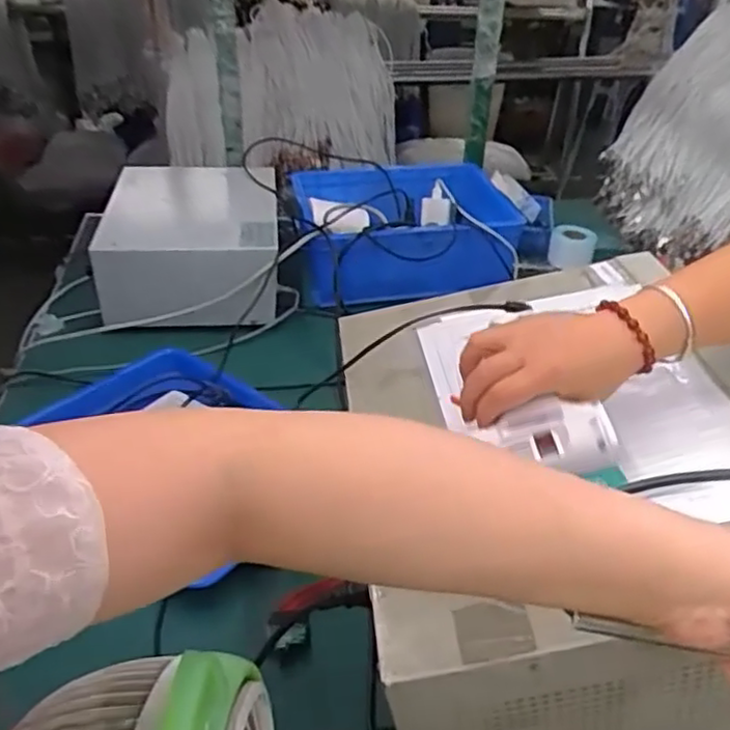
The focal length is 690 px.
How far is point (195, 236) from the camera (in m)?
1.032
